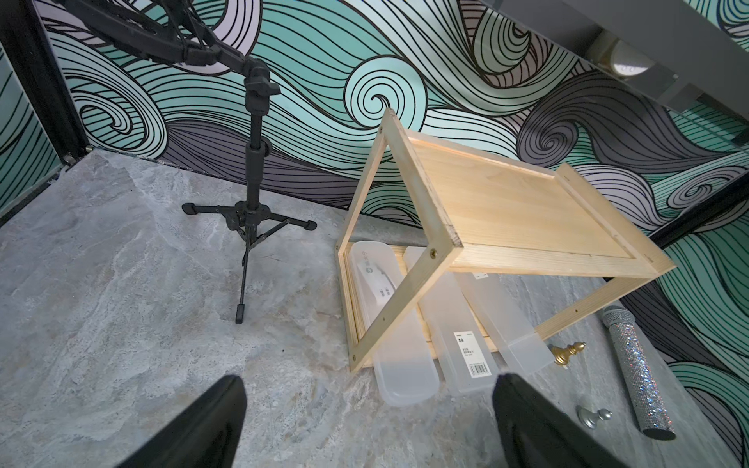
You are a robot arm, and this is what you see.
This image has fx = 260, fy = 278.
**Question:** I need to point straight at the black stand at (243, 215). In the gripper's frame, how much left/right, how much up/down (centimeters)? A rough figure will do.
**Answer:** Left by 16 cm, then down by 4 cm.

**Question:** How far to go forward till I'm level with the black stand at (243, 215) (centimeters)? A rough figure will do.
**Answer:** Roughly 24 cm.

